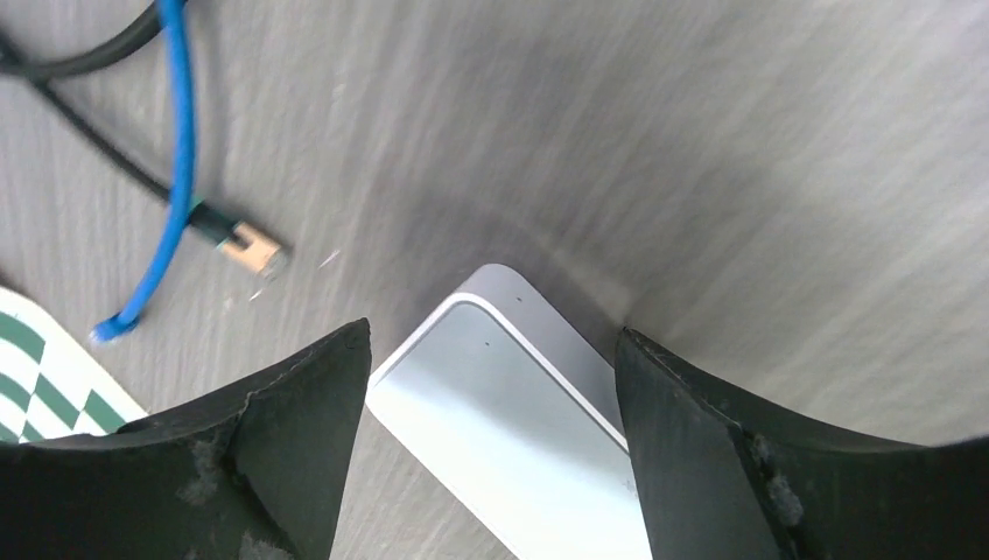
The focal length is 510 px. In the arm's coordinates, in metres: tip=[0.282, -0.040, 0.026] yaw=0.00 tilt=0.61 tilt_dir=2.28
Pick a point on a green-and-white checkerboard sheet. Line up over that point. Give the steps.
Green-and-white checkerboard sheet: pixel (63, 399)
Where the gripper would land: (486, 338)
Offset right in the image ≈ -0.306 m
Offset up in the image ≈ -0.128 m
Image right, in the arm's axes = (cos(yaw), sin(yaw)) = (cos(0.00), sin(0.00)) = (1.000, 0.000)
Image up, in the arm's axes = (-sin(yaw), cos(yaw)) = (0.000, 1.000)
Move = offset right · image right + offset up · image up = -0.306 · (1.000, 0.000) + (-0.128) · (0.000, 1.000) = (-0.306, -0.128) m
Goal = tip + move = (0.282, -0.040) + (-0.306, -0.128) = (-0.024, -0.168) m
Length of the move = √((-0.306)² + (-0.128)²) = 0.332 m
Lined up to begin with (within 0.02 m)? 0.332 ≥ 0.02, so no
